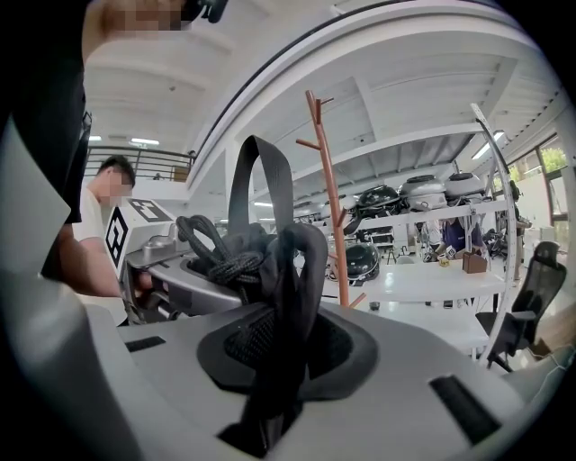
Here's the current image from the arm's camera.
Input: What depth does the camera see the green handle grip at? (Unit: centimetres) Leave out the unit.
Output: not in frame
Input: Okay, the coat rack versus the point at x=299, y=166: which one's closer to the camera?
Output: coat rack
